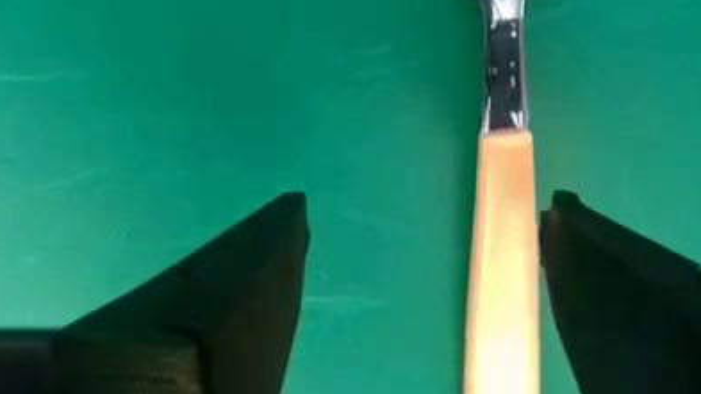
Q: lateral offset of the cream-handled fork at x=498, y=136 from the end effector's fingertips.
Right 15 mm.
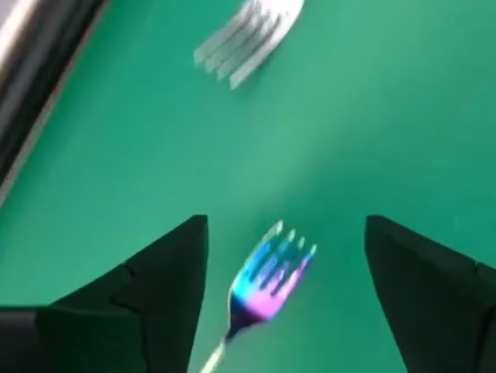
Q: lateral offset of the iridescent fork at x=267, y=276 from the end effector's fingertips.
Left 4 mm.
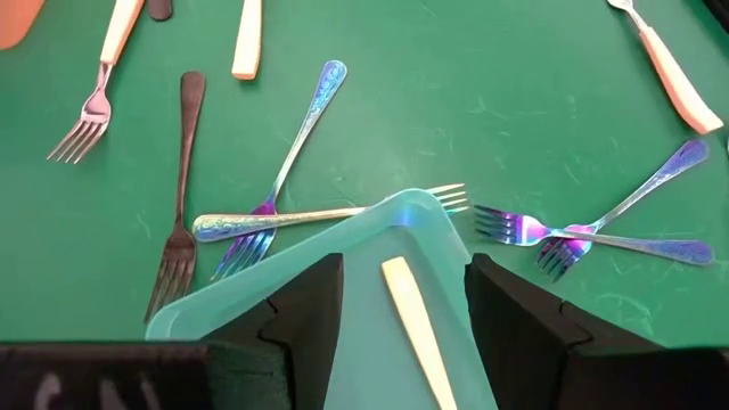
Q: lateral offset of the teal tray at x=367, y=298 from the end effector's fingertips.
Left 11 mm.
